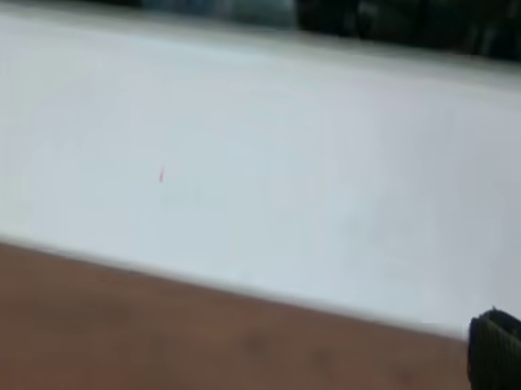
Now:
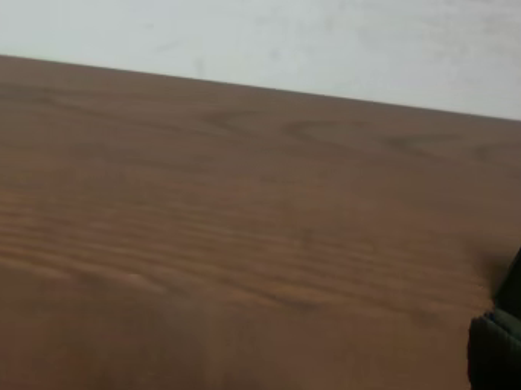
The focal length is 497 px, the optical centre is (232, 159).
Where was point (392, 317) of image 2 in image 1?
out of view
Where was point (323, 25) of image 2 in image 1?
[349, 264]
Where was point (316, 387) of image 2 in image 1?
out of view
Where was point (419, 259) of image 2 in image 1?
out of view
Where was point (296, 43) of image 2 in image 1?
[326, 275]
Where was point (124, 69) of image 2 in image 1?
[186, 279]
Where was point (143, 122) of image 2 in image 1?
[199, 346]
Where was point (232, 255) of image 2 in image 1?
out of view
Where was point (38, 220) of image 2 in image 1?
out of view
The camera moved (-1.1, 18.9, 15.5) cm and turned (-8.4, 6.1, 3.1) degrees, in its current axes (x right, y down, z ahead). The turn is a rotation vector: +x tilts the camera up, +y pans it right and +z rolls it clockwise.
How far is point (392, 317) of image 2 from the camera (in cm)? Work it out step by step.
Same point in image 1: out of view, so can't triangulate
Depth by eye ≈ 32.4 cm
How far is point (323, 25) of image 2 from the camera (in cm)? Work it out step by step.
Same point in image 1: (349, 264)
Lens distortion: small
Without the rotation = (349, 264) rotated by (8.4, -6.1, -3.1) degrees = (296, 184)
Parallax in y = 184 − 25 = 159 px
Pixels from centre = 184 − 159 = 25 px
Depth = (focal length × move down − pixels from centre × move ahead) / parallax = (497 × 18.9 − 25 × 15.5) / 159 = (9393.3 − 387.5) / 159 = 9005.8 / 159 = 56.6 cm
